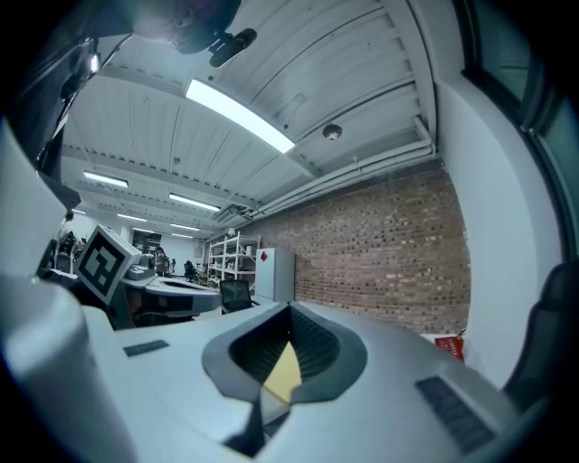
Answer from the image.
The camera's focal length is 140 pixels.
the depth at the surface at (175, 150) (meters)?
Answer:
Approximately 1.562m.
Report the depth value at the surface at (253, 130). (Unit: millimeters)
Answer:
About 1158mm from the camera.
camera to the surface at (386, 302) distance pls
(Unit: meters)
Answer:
It's 1.420m away.
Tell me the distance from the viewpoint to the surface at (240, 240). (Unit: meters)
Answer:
Maybe 3.242m.
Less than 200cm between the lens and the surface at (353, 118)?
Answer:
yep
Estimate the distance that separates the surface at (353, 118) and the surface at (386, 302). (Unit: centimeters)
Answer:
Around 230.4cm, point to point.
